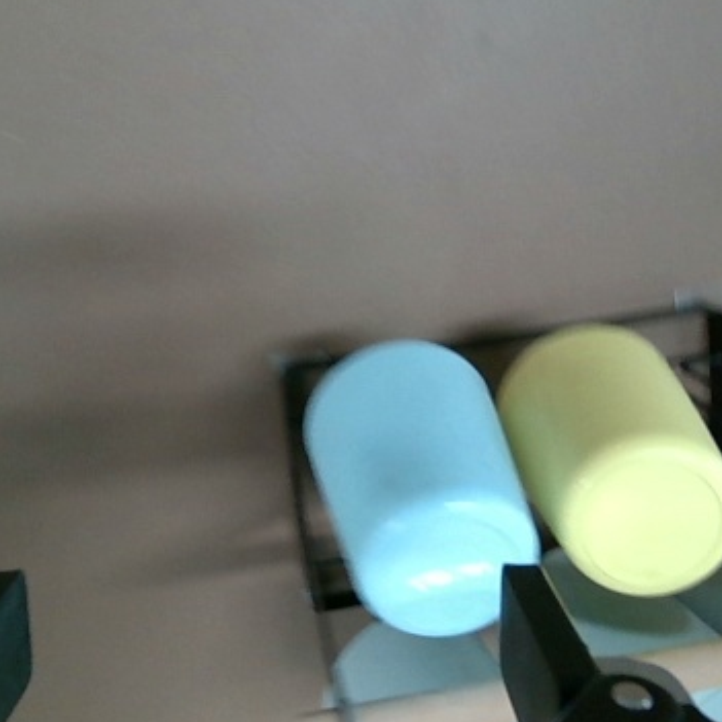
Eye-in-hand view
<question>Can I get the width of the light blue cup located at column 416, row 488?
1: 4.5 centimeters
2: 6.5 centimeters</question>
<answer>2</answer>
<question>Give me the longest visible dimension of the light blue cup located at column 416, row 488.
1: 5.9 centimeters
2: 10.6 centimeters</question>
<answer>2</answer>
